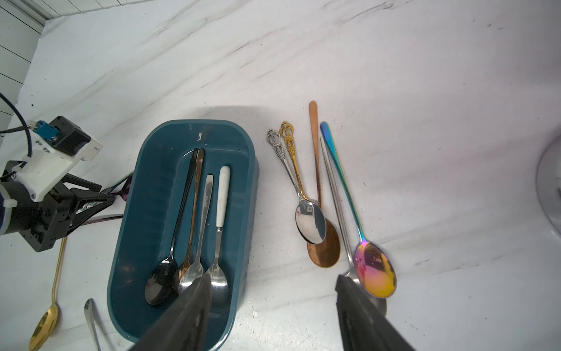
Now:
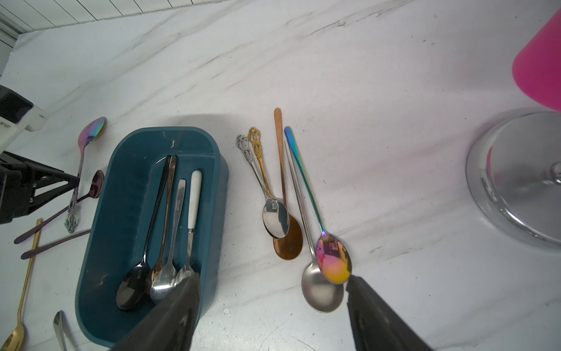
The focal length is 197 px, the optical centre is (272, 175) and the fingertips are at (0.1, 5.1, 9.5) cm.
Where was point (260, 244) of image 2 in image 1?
[291, 247]
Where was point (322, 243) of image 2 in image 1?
[362, 252]
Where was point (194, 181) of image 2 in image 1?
[222, 177]
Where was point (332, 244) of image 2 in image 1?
[375, 255]
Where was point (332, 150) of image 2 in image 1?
[374, 149]
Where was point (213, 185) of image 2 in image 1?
[245, 183]
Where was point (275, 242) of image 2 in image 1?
[311, 248]
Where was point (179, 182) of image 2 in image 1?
[207, 178]
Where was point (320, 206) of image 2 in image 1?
[359, 211]
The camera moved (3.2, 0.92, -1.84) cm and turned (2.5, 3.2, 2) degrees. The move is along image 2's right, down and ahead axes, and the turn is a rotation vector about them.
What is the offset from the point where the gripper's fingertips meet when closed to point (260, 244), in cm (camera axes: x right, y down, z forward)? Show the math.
Match in image 1: (291, 247)
Lens distortion: small
Without the rotation = (291, 247) rotated by (-2.5, -3.2, -2) degrees = (283, 256)
Parallax in x = 283 - 260 = 23 px
Pixels from centre = 283 - 272 = 11 px
Depth = (focal length * move right - pixels from centre * move ahead) / parallax = (197 * 3.2 - 11 * (-1.84)) / 23 = (630.4 - (-20.24)) / 23 = 650.64 / 23 = 28.3 cm
Right of the camera ~ -1.8 cm
Down from the camera ~ 9.2 cm
Offset = (right, down, depth) - fingertips = (-1.8, 9.2, 28.3) - (0.1, 5.1, 9.5) = (-1.9, 4.1, 18.8) cm
Between the fingers? no
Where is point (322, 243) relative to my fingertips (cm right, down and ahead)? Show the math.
Match in image 1: (362, 252)
Lens distortion: small
Without the rotation = (362, 252) rotated by (-2.5, -3.2, -2) degrees = (353, 257)
Parallax in x = 353 - 322 = 31 px
Pixels from centre = 353 - 272 = 81 px
Depth = (focal length * move right - pixels from centre * move ahead) / parallax = (197 * 3.2 - 81 * (-1.84)) / 31 = (630.4 - (-149.04)) / 31 = 779.44 / 31 = 25.1 cm
Right of the camera ~ 6.3 cm
Down from the camera ~ 8.1 cm
Offset = (right, down, depth) - fingertips = (6.3, 8.1, 25.1) - (0.1, 5.1, 9.5) = (6.2, 3.0, 15.6) cm
Between the fingers? no
